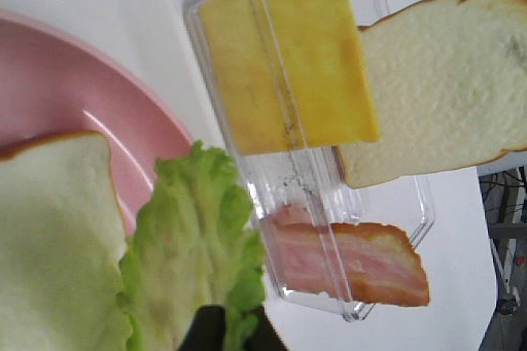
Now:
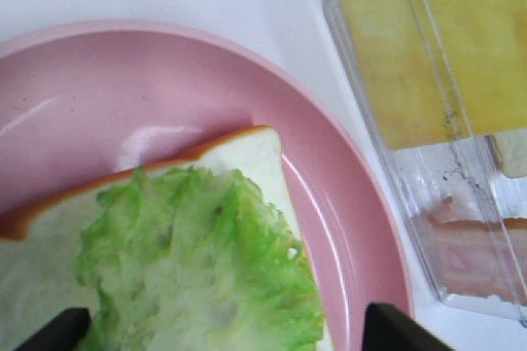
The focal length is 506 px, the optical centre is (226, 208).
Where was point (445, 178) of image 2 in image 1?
[285, 184]
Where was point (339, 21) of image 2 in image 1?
[197, 28]
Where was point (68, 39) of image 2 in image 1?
out of view
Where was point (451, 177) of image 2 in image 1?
[290, 183]
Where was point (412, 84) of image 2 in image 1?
[259, 96]
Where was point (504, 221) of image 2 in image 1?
[331, 225]
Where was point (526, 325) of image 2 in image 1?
[348, 319]
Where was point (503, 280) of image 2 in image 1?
[330, 278]
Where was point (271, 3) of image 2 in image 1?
[128, 2]
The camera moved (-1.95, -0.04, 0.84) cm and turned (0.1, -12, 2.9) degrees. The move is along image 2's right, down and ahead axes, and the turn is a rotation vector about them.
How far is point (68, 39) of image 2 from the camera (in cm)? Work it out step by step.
Match in image 1: out of view, so can't triangulate
Depth ≈ 13.9 cm
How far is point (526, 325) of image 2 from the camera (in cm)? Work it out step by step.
Match in image 1: (348, 319)
Lens distortion: small
Corrected for the turn = (348, 319) rotated by (-0.1, 12, -2.9) degrees = (474, 319)
Parallax in x = 474 − 526 = -52 px
Pixels from centre = 474 − 226 = 248 px
Depth = (focal length × move right − pixels from centre × move ahead) ÷ parallax = (506 × (-1.95) − 248 × 0.84) ÷ (-52) = (-986.7 − 208.32) ÷ (-52) = -1195.02 ÷ (-52) = 23.0 cm
